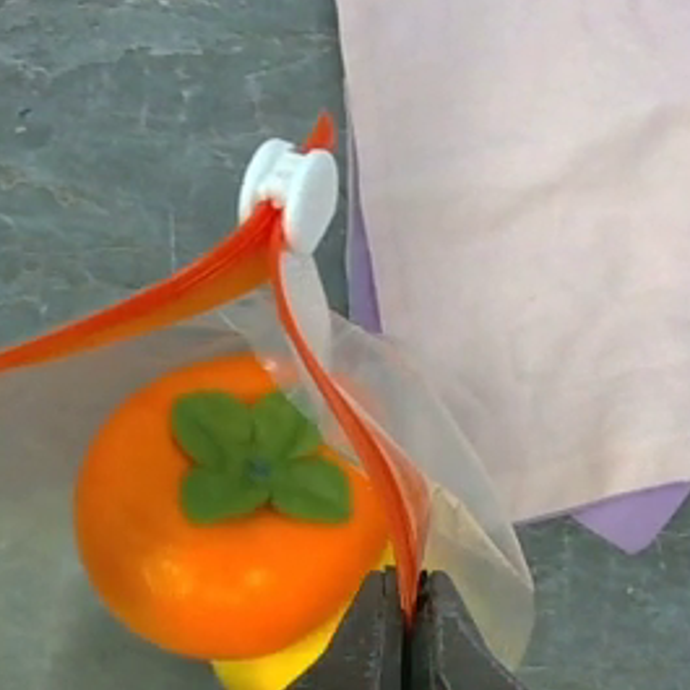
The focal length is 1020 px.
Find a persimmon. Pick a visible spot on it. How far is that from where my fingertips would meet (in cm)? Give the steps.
Where the fingertips would meet: at (408, 584), depth ≈ 14.9 cm
Persimmon: at (227, 532), depth ≈ 24.8 cm
Forward = object depth - fingertip depth = 24.8 - 14.9 = 9.9 cm
Right of the fingertips ≈ -4.5 cm
Down from the fingertips ≈ -0.1 cm
Straight-line distance = √(forward² + right² + down²) = √(9.9² + (-4.5)² + (-0.1)²) = 10.9 cm
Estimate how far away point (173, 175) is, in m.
0.395
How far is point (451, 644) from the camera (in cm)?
11.2
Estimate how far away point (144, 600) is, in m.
0.252
